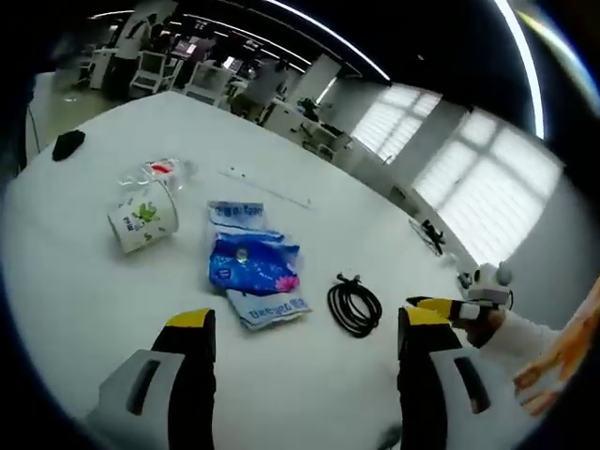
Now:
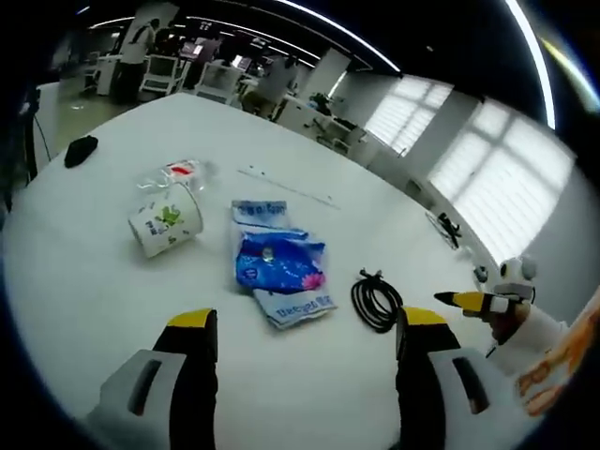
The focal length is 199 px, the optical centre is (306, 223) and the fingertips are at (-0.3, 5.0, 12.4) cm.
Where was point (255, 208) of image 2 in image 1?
[232, 209]
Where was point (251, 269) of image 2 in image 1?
[224, 269]
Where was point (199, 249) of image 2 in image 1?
[174, 248]
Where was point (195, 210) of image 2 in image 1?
[171, 208]
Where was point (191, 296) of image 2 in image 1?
[167, 296]
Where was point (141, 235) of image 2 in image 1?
[118, 231]
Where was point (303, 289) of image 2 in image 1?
[277, 291]
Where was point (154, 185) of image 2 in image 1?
[134, 182]
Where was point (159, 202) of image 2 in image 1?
[137, 198]
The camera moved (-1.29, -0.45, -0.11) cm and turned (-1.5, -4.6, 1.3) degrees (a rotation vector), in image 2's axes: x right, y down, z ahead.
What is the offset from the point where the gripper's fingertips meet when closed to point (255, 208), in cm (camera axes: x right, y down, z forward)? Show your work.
Same point in image 1: (232, 209)
Lens distortion: small
Without the rotation = (232, 209) rotated by (1.5, 4.6, -1.3) degrees = (249, 206)
Shift in x = 249 - 255 = -6 px, too small to triangulate
Estimated depth: about 32.8 cm
Right of the camera: about -8.7 cm
Down from the camera: about -2.5 cm
Offset = (right, down, depth) - fingertips = (-8.7, -2.5, 32.8) - (-0.3, 5.0, 12.4) = (-8.4, -7.5, 20.4) cm
Would closing now pinch that exact spot? no
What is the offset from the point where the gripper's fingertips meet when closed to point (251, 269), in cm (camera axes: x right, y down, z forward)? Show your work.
Same point in image 1: (224, 269)
Lens distortion: small
Without the rotation = (224, 269) rotated by (1.5, 4.6, -1.3) degrees = (243, 264)
Shift in x = 243 - 251 = -8 px, too small to triangulate
Estimated depth: about 23.6 cm
Right of the camera: about -6.9 cm
Down from the camera: about 5.7 cm
Offset = (right, down, depth) - fingertips = (-6.9, 5.7, 23.6) - (-0.3, 5.0, 12.4) = (-6.6, 0.7, 11.2) cm
Would closing now pinch that exact spot? no
